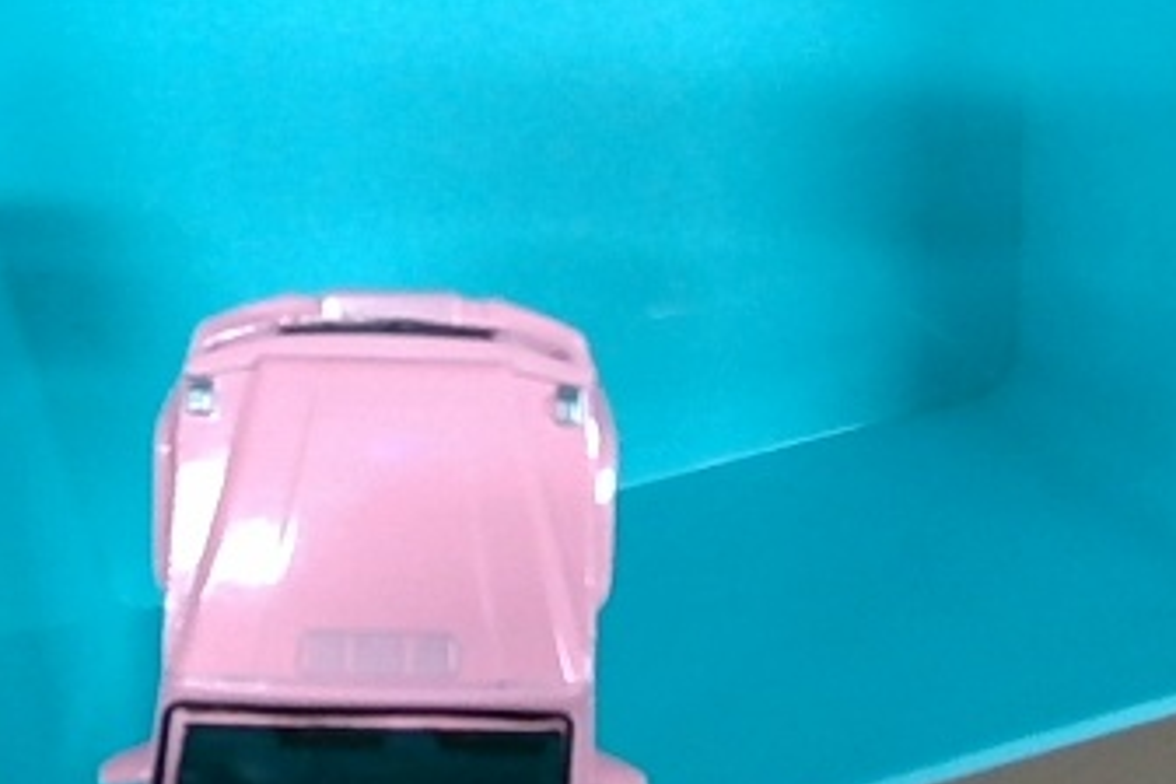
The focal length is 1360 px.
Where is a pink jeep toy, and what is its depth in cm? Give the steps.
Location: (386, 467)
Opposite edges: (158, 568), (610, 575)
Apparent span = √((610 − 158)² + (575 − 568)²) = 452 px
Physical span ≈ 4.9 cm
Depth = focal length × physical span ÷ apparent span = 1360 × 4.9 ÷ 452 = 14.7 cm
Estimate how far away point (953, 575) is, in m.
0.27
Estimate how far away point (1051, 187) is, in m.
0.29
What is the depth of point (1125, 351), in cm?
27.8
